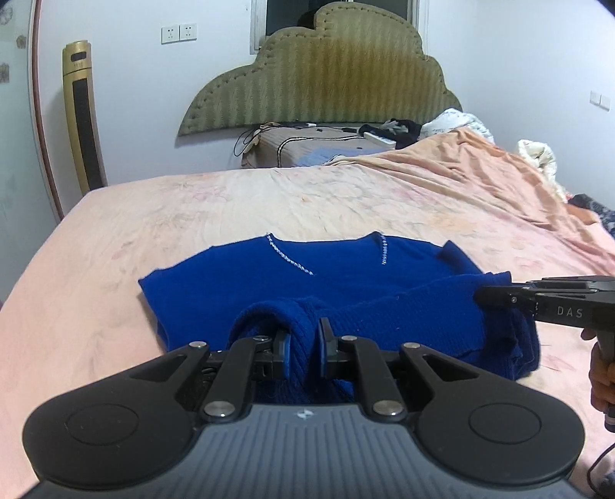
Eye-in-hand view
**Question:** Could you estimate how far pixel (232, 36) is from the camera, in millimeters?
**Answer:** about 1046 mm

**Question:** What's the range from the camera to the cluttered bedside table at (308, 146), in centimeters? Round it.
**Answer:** about 104 cm

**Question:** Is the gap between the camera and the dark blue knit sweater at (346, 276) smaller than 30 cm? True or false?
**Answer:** false

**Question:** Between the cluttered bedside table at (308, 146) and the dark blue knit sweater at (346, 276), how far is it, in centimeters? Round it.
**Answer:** about 80 cm

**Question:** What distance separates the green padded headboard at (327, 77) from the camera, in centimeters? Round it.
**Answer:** about 131 cm

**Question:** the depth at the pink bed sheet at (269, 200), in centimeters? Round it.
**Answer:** about 56 cm

